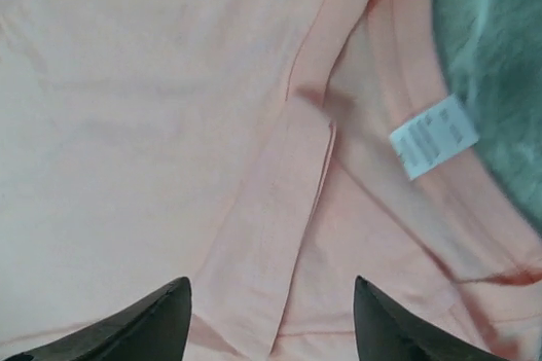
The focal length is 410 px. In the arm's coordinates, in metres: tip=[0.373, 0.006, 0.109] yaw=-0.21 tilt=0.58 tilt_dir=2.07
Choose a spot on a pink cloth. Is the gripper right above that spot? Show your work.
Pink cloth: pixel (195, 136)
Going straight down, the gripper lands at: (343, 202)
Gap right in the picture: about -0.094 m
Gap up in the picture: about 0.031 m
Picture right, in the arm's axes = (cos(yaw), sin(yaw)) = (cos(-0.21), sin(-0.21)) = (0.978, -0.208)
Picture up, in the arm's axes = (-sin(yaw), cos(yaw)) = (0.208, 0.978)
Move = gap right * picture right + gap up * picture up = -0.094 * (0.978, -0.208) + 0.031 * (0.208, 0.978) = (-0.085, 0.050) m
New position = tip + move = (0.373, 0.006) + (-0.085, 0.050) = (0.288, 0.056) m
Distance to move = sqrt((-0.085)^2 + 0.050^2) = 0.099 m
Lined up (within 0.02 m)? 0.099 >= 0.02, so no
